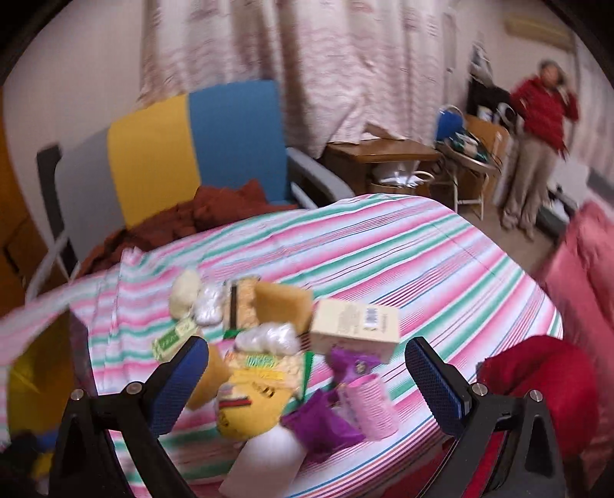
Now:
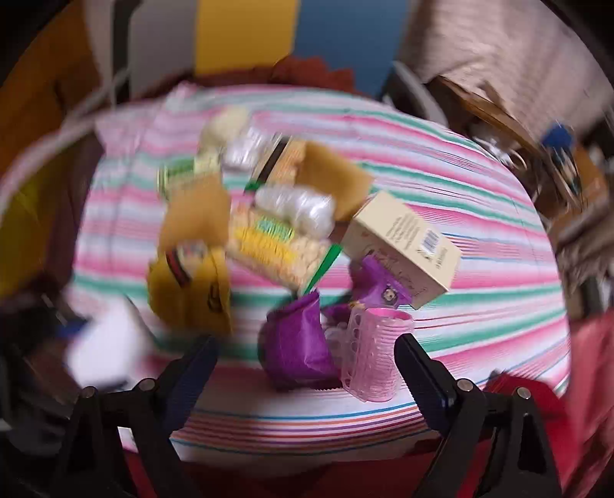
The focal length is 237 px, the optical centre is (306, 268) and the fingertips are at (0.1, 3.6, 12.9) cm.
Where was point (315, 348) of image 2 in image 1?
[338, 423]
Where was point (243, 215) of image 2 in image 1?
[233, 360]
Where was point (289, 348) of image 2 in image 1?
[322, 432]
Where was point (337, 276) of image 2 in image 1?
[320, 372]
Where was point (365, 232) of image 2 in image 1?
[323, 337]
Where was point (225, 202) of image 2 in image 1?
[218, 355]
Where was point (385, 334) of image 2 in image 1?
[367, 394]
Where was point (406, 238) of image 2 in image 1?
[353, 324]
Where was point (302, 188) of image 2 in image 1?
[266, 325]
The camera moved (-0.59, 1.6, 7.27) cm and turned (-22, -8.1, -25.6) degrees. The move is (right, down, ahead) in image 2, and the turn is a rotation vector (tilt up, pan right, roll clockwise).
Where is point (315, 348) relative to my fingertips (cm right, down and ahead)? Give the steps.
In image 1: (338, 423)
Lens distortion: too large to triangulate
Estimated depth ≈ 14.2 cm
Right of the camera ≈ 0.6 cm
Down from the camera ≈ 5.0 cm
Offset = (right, down, depth) − fingertips = (0.6, 5.0, 14.2) − (0.1, 3.6, 12.9) = (0.5, 1.4, 1.3) cm
Would the fingertips close on that exact spot? maybe
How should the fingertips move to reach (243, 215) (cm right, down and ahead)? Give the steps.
In image 1: (233, 360)
Lens distortion: too large to triangulate
Estimated depth ≈ 20.4 cm
Right of the camera ≈ -5.7 cm
Down from the camera ≈ -4.7 cm
Offset = (right, down, depth) − fingertips = (-5.7, -4.7, 20.4) − (0.1, 3.6, 12.9) = (-5.8, -8.3, 7.5) cm
Would the fingertips close on that exact spot? no
